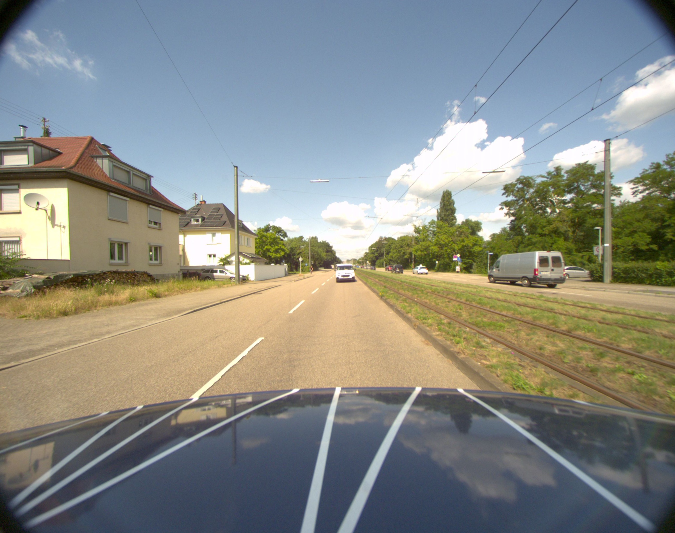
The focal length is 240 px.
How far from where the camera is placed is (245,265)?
27.5 meters

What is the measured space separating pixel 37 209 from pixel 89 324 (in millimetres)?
10722

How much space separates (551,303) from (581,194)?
1667 inches

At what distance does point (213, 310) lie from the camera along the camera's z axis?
1014 centimetres

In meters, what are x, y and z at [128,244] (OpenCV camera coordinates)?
(-15.16, -1.77, 17.07)

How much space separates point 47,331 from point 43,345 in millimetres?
1635

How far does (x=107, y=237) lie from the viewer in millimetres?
15616

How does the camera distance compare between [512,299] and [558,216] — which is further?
[558,216]

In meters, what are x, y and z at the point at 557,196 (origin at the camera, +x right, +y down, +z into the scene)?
(37.76, -12.58, 40.90)

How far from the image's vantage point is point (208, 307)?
10.3m

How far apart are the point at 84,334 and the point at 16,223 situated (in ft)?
46.1

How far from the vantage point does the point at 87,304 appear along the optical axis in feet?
30.2

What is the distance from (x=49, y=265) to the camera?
41.0 ft

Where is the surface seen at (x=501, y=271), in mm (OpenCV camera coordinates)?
(13043, 214, 18971)

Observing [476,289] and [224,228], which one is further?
[224,228]

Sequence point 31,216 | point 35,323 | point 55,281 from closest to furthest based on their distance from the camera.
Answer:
point 35,323, point 55,281, point 31,216

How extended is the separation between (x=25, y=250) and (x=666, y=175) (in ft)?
217

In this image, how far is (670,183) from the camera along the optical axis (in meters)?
31.9

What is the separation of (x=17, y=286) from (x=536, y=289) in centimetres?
2678

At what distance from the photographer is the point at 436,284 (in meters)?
16.7

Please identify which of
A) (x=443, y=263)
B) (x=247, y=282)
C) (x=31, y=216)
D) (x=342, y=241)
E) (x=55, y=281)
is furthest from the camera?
(x=342, y=241)

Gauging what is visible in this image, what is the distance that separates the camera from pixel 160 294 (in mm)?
12712

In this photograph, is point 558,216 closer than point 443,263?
Yes
